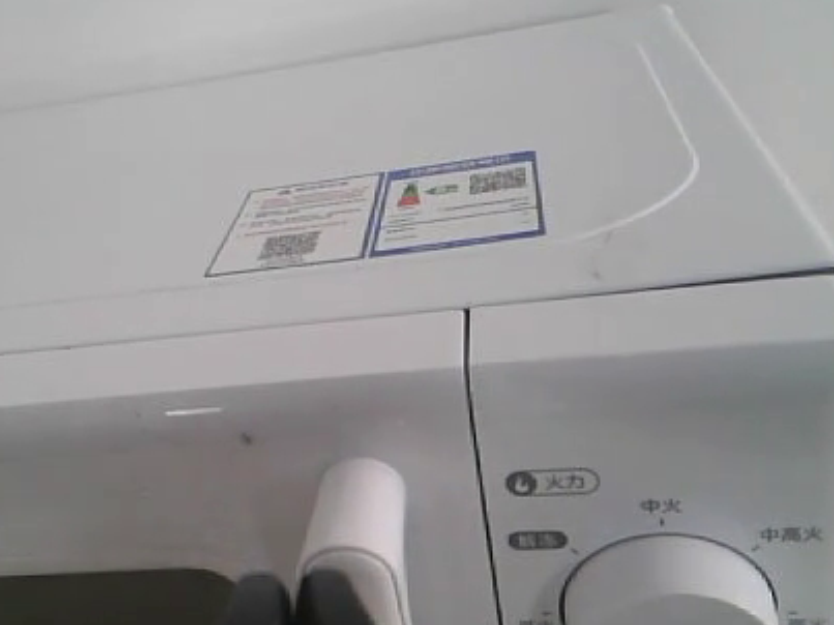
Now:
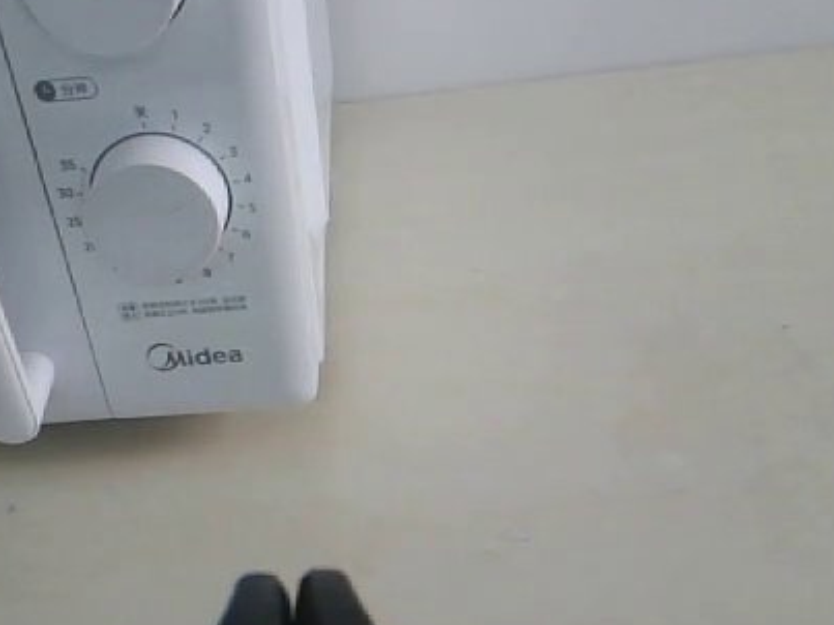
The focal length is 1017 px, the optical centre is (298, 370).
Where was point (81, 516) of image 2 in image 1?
out of view
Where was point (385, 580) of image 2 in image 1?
out of view
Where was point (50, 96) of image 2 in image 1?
out of view
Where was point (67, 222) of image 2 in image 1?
out of view
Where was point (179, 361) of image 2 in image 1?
out of view
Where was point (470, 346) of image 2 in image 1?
out of view
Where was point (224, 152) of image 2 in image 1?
out of view
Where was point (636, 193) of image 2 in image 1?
out of view
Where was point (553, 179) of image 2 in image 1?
out of view
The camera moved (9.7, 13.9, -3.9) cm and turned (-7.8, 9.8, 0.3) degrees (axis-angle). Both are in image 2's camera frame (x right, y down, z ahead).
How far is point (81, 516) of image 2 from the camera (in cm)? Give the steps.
Match in image 1: out of view, so can't triangulate
Depth by eye ≈ 38.7 cm
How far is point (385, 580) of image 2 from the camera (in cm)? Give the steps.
Match in image 1: out of view, so can't triangulate
Depth by eye ≈ 34.4 cm
